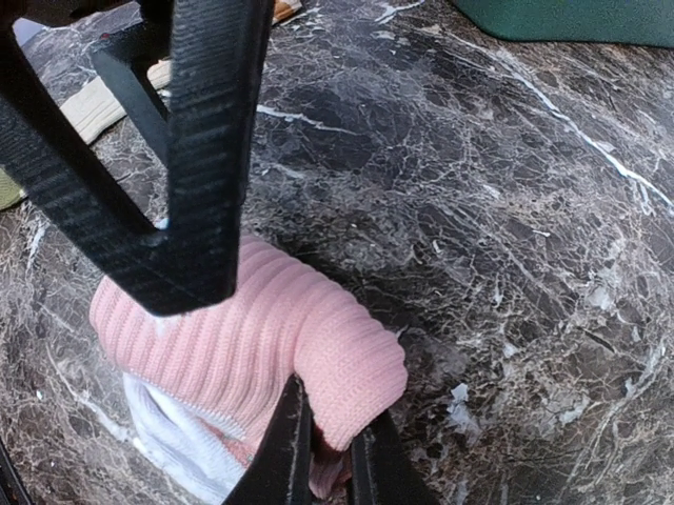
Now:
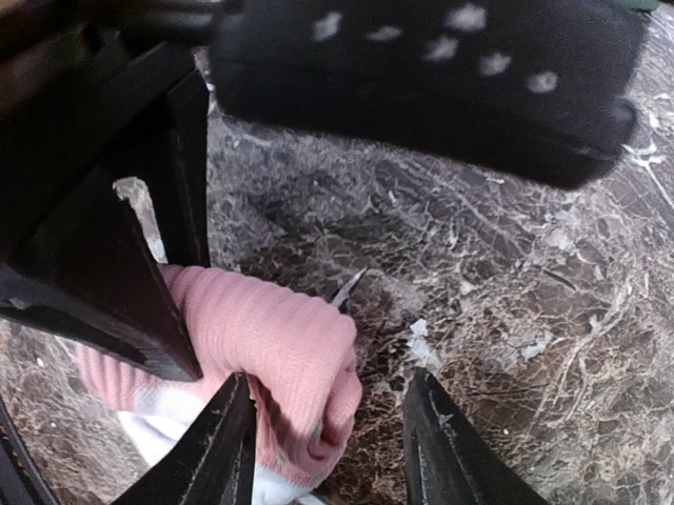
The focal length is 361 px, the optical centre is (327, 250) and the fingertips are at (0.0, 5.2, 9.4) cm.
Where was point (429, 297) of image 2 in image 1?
[471, 359]
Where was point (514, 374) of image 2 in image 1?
[551, 439]
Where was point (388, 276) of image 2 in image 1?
[430, 335]
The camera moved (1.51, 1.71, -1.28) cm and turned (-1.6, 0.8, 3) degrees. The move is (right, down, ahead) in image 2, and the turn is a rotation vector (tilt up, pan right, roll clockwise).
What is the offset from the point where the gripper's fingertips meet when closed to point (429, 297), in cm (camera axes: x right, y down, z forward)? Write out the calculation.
In image 1: (471, 359)
Lens distortion: too large to triangulate
Depth ≈ 14.4 cm
Right of the camera = (x - centre x) × depth / focal length = (429 - 327) × 14.4 / 361 = 4.1 cm
Down from the camera = (y - centre y) × depth / focal length = (297 - 250) × 14.4 / 361 = 1.9 cm
From the fingertips = (right, down, depth) - fingertips = (4.1, 1.9, 14.4) - (0.0, 5.2, 9.4) = (4.1, -3.3, 5.0) cm
If I closed now, would that point be between the fingertips? no
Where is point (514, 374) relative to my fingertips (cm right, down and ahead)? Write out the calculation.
In image 1: (551, 439)
Lens distortion: too large to triangulate
Depth ≈ 12.5 cm
Right of the camera ≈ 7.5 cm
Down from the camera ≈ 4.9 cm
From the fingertips = (right, down, depth) - fingertips = (7.5, 4.9, 12.5) - (0.0, 5.2, 9.4) = (7.5, -0.3, 3.1) cm
If I closed now, would that point be between the fingertips? no
